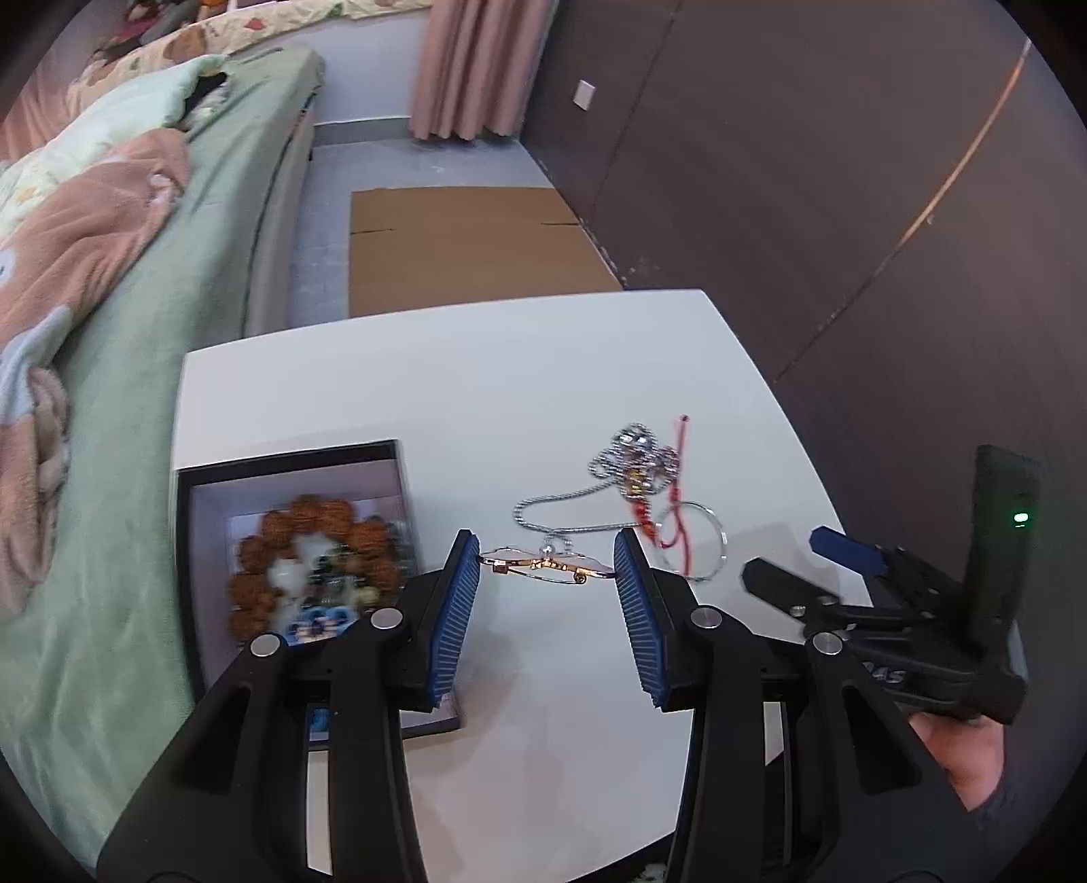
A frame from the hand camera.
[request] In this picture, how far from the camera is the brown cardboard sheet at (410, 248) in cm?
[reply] 95.9
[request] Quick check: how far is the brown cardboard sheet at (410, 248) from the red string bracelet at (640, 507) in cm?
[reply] 97.2
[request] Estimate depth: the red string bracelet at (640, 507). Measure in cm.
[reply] 24.4
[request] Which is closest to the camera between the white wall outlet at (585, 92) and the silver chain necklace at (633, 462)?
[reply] silver chain necklace
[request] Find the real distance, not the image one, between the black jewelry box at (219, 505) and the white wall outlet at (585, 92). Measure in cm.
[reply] 140.2
